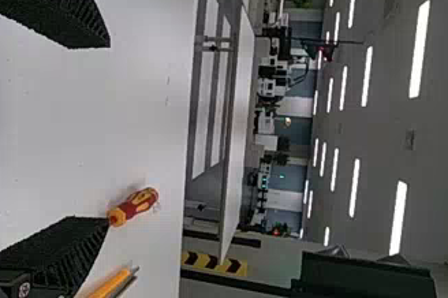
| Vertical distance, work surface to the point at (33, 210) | 0 centimetres |
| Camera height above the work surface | 21 centimetres |
